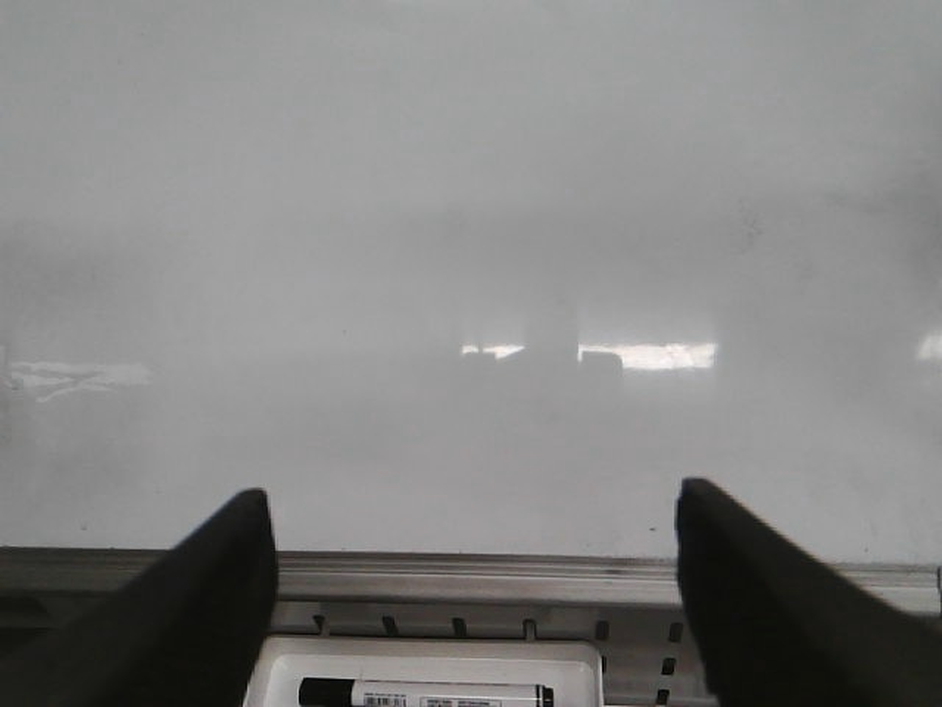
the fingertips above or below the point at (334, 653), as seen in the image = above
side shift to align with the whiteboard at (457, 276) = left 0.6 centimetres
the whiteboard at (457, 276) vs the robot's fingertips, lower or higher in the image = higher
